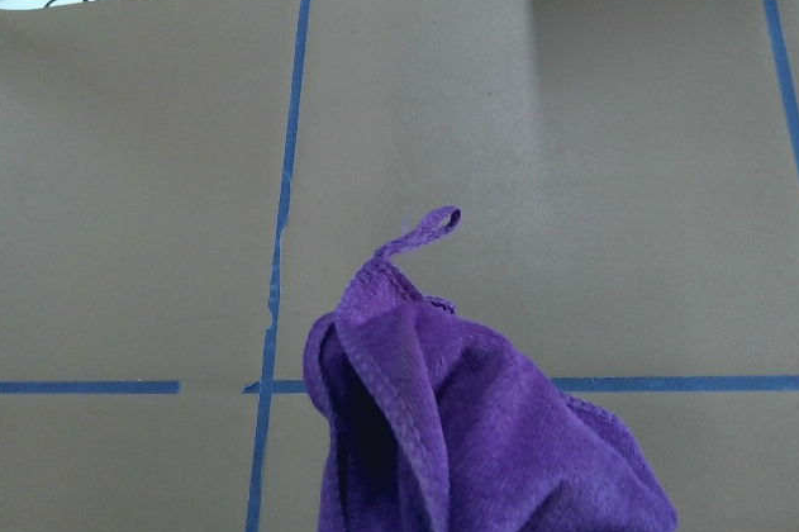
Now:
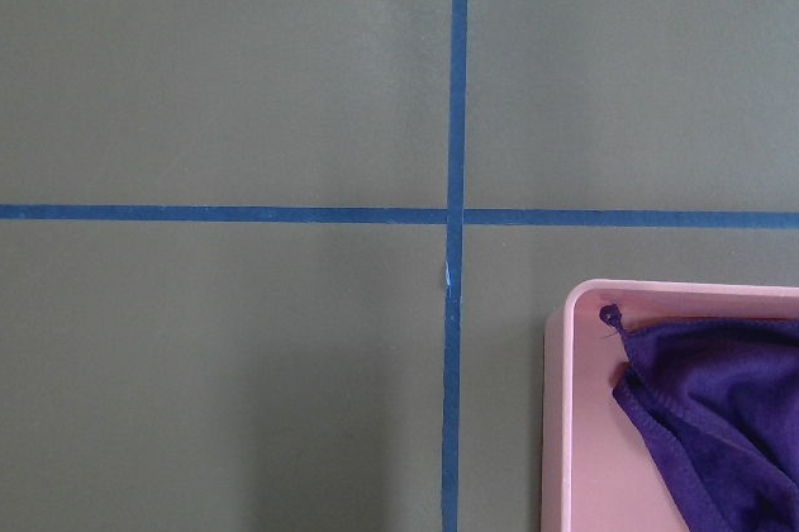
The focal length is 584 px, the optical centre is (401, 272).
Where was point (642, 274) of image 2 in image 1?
out of view
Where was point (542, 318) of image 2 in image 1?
out of view
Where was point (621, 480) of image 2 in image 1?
out of view
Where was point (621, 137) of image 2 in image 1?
out of view
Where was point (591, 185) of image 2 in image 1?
out of view
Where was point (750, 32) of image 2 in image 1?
out of view
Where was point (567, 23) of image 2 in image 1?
out of view
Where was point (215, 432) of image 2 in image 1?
out of view
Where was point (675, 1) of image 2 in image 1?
out of view
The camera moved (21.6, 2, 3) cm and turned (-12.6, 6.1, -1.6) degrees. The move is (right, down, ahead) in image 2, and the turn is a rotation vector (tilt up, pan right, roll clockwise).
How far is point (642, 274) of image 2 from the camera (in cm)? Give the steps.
In image 1: out of view, so can't triangulate
Depth by eye: about 36.1 cm
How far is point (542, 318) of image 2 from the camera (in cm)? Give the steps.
In image 1: out of view, so can't triangulate
Depth by eye: about 36.3 cm
